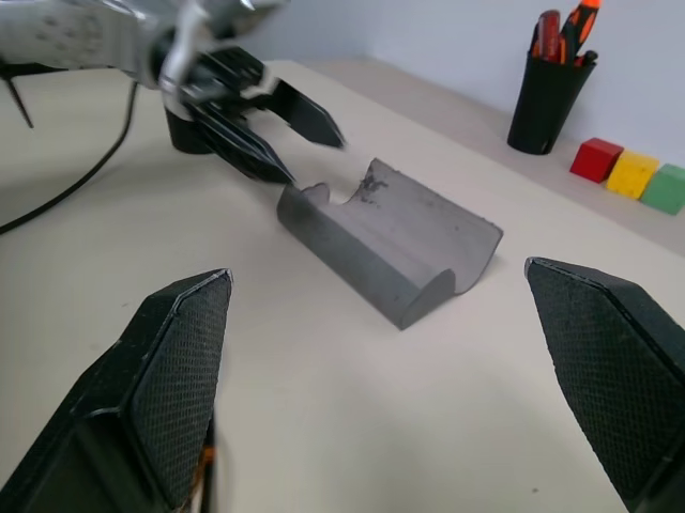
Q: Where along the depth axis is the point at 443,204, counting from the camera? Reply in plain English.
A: I'd estimate 0.360 m.
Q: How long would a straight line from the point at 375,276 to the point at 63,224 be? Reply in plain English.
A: About 0.253 m, straight-line.
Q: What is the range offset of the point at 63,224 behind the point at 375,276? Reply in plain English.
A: by 0.045 m
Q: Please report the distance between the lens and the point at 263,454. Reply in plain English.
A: I'd say 0.207 m.
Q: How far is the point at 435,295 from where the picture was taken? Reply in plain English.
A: Somewhere near 0.290 m.
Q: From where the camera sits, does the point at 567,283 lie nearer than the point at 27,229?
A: Yep.
